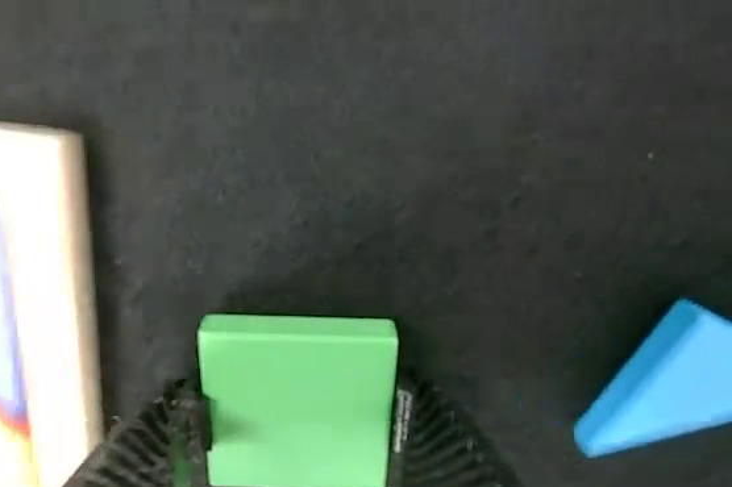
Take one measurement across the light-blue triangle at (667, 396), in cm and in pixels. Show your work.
Actual size ≈ 2.0 cm
Edge pixels: (626, 362), (706, 428)
Size in pixels = √((706 − 626)² + (428 − 362)²) = 104 px
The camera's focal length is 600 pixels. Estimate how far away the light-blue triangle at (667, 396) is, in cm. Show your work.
Distance = focal length × actual size ÷ size in pixels = 600 × 2.0 ÷ 104 = 11.5 cm
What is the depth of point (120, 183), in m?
0.109
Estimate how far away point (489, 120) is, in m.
0.105
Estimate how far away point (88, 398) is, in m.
0.124
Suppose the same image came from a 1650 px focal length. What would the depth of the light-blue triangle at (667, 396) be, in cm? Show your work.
Distance = focal length × actual size ÷ size in pixels = 1650 × 2.0 ÷ 104 = 31.7 cm
